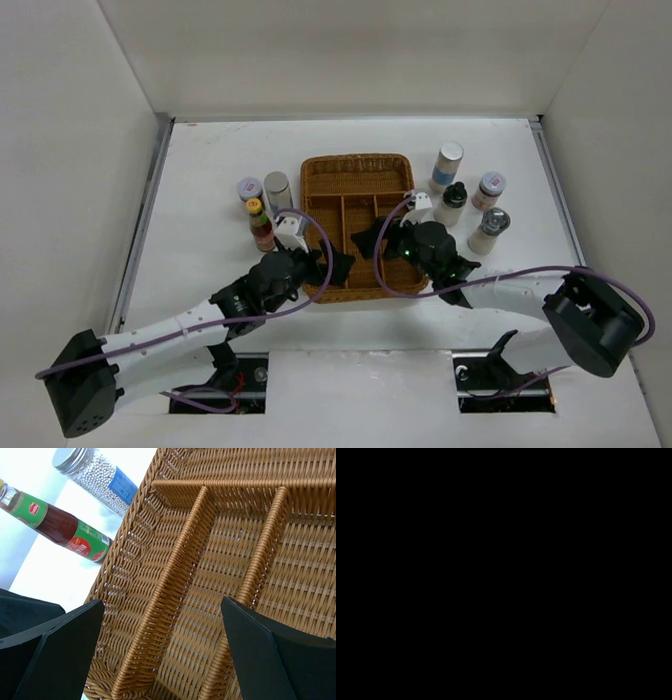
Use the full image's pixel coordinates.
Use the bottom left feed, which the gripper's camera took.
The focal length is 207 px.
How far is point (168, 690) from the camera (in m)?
0.235
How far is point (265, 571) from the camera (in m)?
0.212
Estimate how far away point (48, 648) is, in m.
0.081
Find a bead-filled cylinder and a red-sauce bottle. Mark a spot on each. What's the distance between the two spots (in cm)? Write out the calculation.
Bead-filled cylinder: at (95, 475), depth: about 27.2 cm
Red-sauce bottle: at (58, 526), depth: about 29.5 cm
Gap across the image: about 8.8 cm
Depth gap = 29.5 - 27.2 = 2.3 cm
Total distance = sqrt(gap across the image^2 + depth gap^2) = sqrt(8.8^2 + 2.3^2) = 9.1 cm
